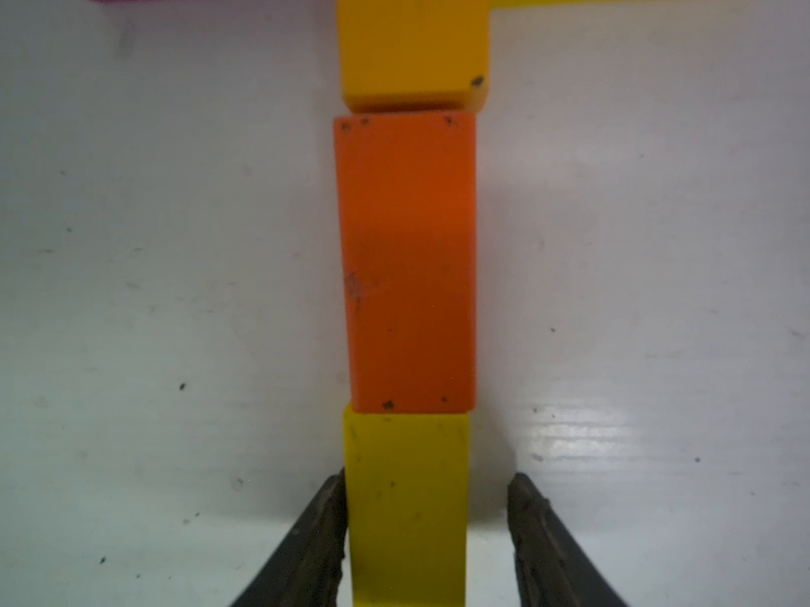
Query: Depth to the end yellow block, please. [metres]
Result: 0.084
Query: Could you tell me how far to the left or right the end yellow block is from the fingers? [metres]
Result: 0.005 left
